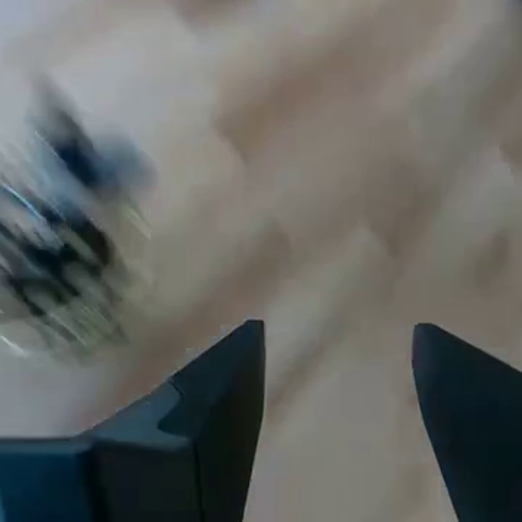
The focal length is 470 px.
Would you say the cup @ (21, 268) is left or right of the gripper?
Left
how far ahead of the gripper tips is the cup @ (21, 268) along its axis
6 inches
